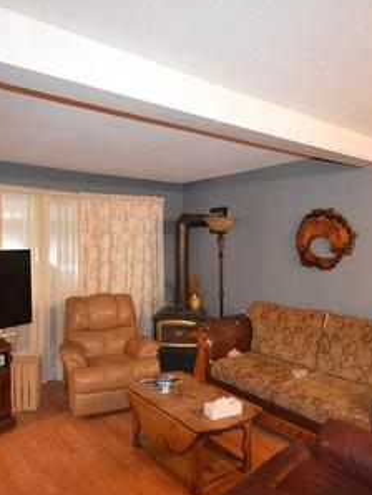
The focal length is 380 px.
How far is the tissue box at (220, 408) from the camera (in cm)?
256.8
